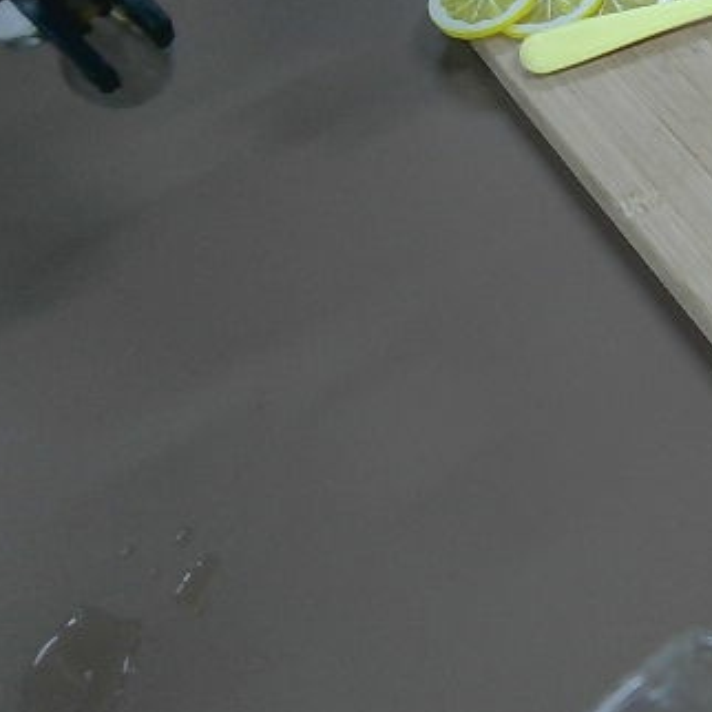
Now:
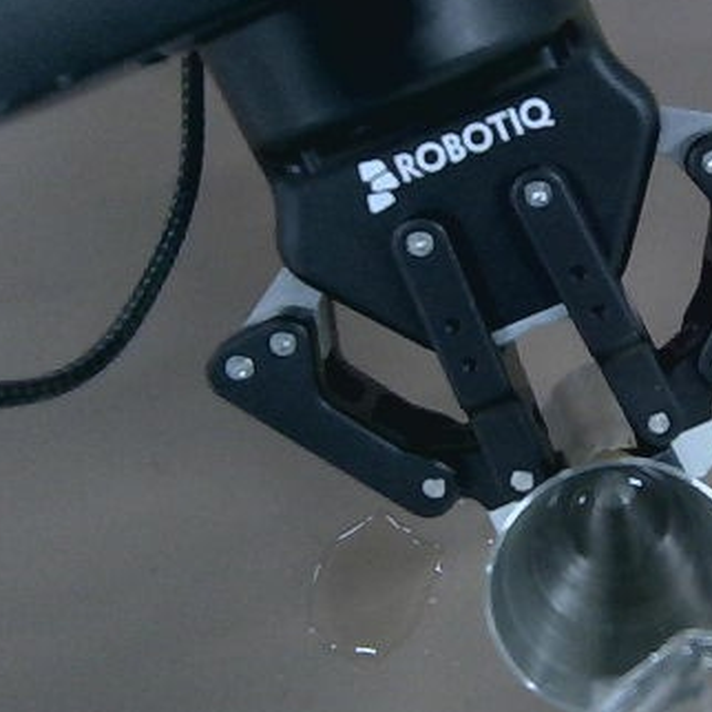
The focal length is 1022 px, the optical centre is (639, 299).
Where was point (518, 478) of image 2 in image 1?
moved
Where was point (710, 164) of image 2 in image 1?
moved
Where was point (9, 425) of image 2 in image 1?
out of view
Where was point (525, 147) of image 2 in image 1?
moved
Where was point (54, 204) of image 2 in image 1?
out of view
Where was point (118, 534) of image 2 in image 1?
out of view
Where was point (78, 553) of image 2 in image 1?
out of view
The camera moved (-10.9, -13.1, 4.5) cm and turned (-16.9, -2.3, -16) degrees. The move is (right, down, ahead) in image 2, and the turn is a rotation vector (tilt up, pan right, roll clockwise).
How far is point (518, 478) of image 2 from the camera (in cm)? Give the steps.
Match in image 1: it moved, so can't triangulate
Depth by eye ≈ 19.9 cm
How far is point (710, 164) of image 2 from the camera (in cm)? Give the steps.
Match in image 1: it moved, so can't triangulate
Depth by eye ≈ 18.7 cm
